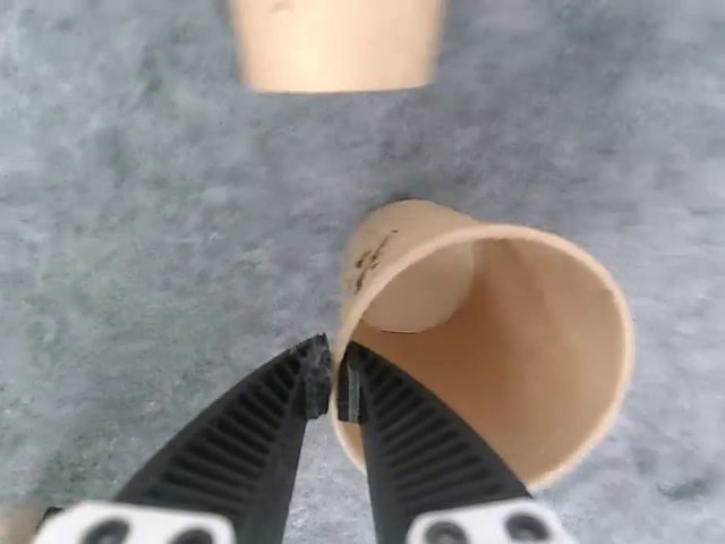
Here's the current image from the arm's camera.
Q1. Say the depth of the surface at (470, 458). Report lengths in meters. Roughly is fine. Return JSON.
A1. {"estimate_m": 0.09}

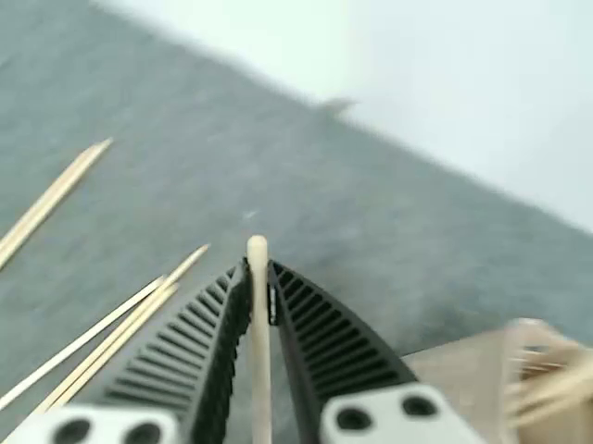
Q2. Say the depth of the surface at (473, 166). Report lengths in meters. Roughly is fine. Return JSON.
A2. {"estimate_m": 0.48}

